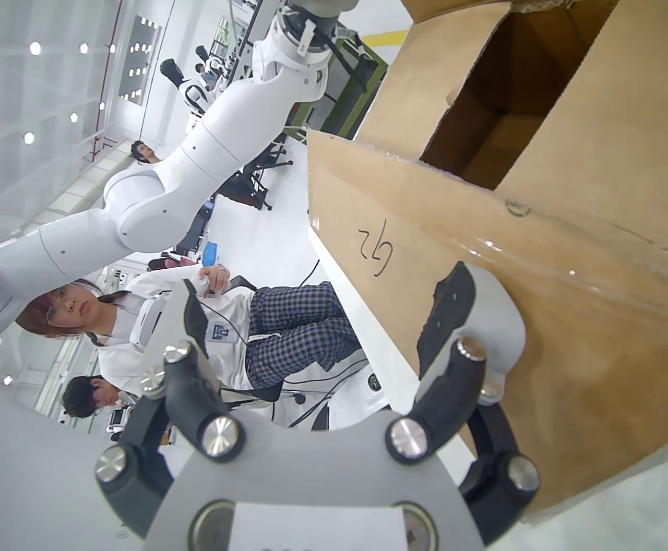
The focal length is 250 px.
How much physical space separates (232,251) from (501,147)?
380.2 cm

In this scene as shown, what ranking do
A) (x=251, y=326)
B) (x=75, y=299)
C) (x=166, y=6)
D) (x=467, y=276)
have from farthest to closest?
(x=166, y=6) → (x=251, y=326) → (x=75, y=299) → (x=467, y=276)

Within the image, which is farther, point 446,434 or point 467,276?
point 467,276

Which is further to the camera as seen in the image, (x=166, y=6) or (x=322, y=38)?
(x=166, y=6)

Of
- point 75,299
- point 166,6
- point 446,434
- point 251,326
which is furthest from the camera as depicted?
point 166,6

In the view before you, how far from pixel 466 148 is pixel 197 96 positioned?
318.4 centimetres

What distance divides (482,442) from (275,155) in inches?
131.64

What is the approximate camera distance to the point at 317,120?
5.817 feet

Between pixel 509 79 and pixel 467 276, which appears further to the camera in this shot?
pixel 509 79

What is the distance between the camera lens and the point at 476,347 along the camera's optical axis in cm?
7.3

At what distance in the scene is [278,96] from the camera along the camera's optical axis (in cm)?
32.3

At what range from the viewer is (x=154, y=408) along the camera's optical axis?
0.07m

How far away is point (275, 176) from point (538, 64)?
3.14m

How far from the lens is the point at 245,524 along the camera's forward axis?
0.149ft

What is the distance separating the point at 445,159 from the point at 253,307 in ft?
2.79

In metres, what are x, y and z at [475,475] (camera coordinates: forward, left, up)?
(0.065, -0.043, -0.057)

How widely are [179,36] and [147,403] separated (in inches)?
264.80

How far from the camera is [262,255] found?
2.76m

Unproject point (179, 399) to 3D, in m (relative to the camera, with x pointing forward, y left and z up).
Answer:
(0.066, 0.039, -0.035)

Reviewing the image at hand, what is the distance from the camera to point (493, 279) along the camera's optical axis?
87mm

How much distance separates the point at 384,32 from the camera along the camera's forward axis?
171.6 centimetres

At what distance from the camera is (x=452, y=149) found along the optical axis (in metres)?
0.32

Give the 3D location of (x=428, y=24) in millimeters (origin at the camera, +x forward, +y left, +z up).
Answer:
(206, -94, 221)
